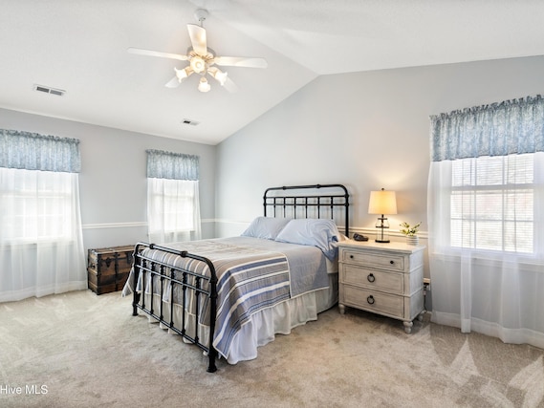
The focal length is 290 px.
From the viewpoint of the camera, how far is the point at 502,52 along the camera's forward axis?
2703 millimetres

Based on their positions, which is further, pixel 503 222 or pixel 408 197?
pixel 408 197

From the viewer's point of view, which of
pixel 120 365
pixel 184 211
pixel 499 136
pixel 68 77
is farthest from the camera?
pixel 184 211

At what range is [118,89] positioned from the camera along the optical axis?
3685 millimetres

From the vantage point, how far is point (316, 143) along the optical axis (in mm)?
4362

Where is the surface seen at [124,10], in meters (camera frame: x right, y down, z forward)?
(-1.33, -1.74, 2.58)

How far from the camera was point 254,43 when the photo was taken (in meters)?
3.25

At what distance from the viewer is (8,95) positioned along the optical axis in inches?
136

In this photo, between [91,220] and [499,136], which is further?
[91,220]

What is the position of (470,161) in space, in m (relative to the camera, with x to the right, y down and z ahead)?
(2.01, -0.43, 2.96)

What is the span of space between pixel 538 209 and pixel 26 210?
583 cm

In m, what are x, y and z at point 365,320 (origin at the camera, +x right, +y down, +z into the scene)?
(1.03, 1.29, 3.21)

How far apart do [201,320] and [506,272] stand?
2.83 metres

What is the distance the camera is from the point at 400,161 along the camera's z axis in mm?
3532

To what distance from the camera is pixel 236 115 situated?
16.2ft

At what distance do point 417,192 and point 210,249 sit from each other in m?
2.47

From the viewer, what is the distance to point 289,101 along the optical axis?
15.4 ft

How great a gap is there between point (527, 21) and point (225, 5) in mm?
2392

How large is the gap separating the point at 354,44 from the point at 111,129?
3.87m

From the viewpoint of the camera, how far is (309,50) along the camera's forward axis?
130 inches

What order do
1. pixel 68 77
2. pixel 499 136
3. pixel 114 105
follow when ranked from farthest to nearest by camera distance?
pixel 114 105, pixel 68 77, pixel 499 136

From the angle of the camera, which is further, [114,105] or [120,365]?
[114,105]

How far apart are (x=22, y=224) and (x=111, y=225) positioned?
1.12m
